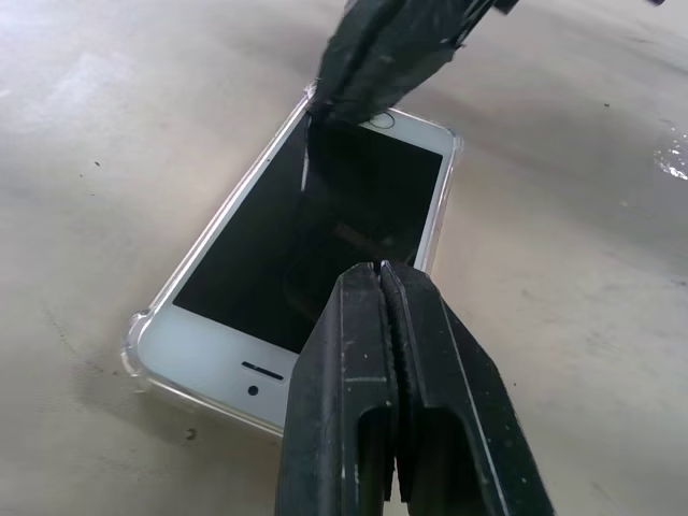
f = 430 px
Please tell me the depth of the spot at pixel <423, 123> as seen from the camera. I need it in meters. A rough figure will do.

The camera is 0.15 m from the spot at pixel <423, 123>.

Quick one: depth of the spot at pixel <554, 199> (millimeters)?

Approximately 147 mm.

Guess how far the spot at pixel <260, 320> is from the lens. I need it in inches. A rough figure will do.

Roughly 4 in from the viewpoint.

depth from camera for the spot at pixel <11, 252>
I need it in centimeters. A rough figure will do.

I'd say 10 cm.

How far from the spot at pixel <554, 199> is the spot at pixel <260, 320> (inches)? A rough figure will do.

It's about 4 in.

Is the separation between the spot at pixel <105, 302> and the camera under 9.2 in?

Yes

